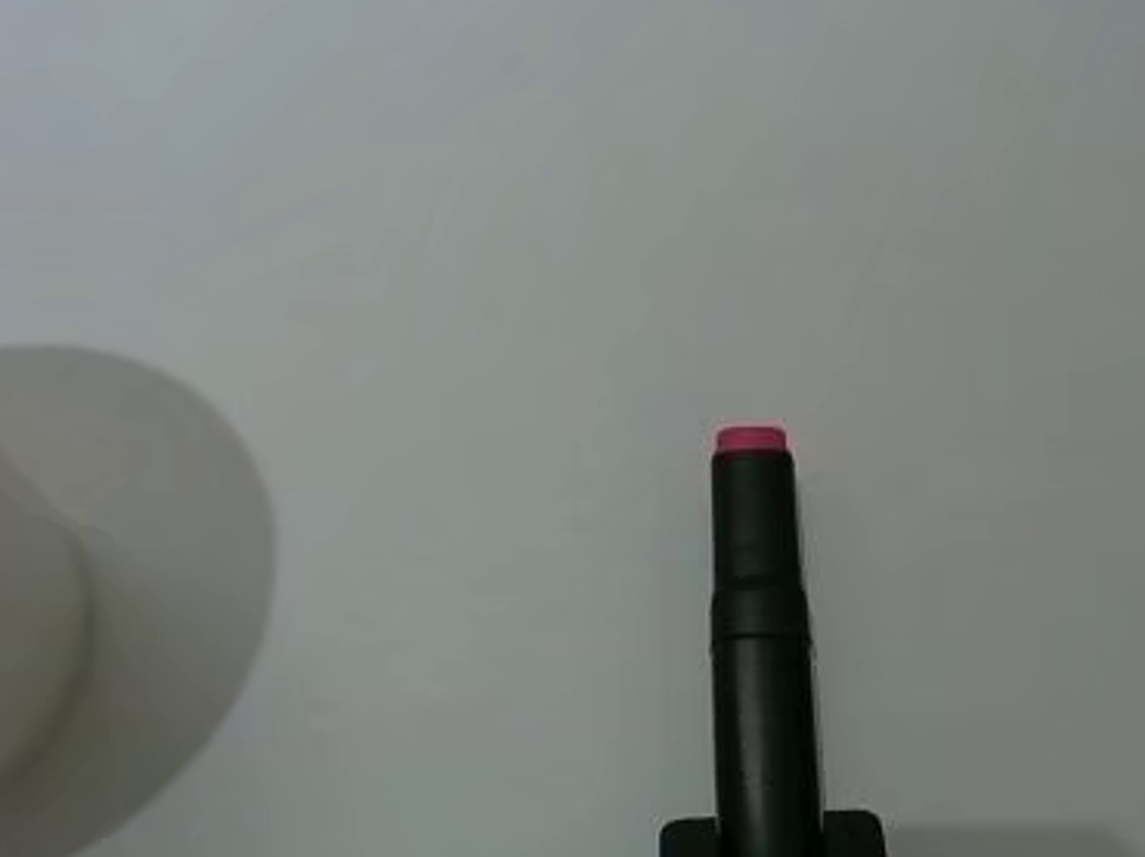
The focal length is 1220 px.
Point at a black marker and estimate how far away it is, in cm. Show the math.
Location: (756, 679)
Endpoints: (716, 762), (818, 756)
Span in the image = √((818 - 716)² + (762 - 756)²) = 102 px
Real span ≈ 1.4 cm
Distance from the camera = focal length · real span / span in the image = 1220 · 1.4 / 102 = 16.7 cm
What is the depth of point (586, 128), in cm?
26.8
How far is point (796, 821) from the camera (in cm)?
15.6
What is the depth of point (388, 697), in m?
0.22
